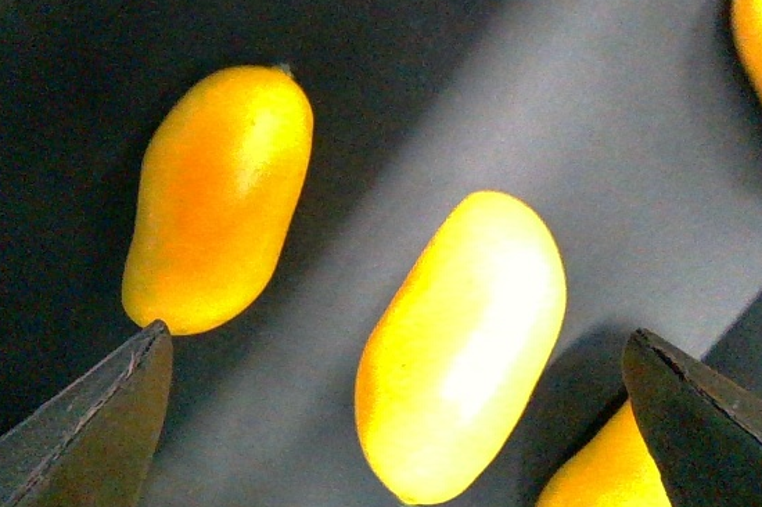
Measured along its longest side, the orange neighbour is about 11.0 centimetres.
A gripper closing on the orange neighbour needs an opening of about 6.2 centimetres.
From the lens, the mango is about 18.6 centimetres away.
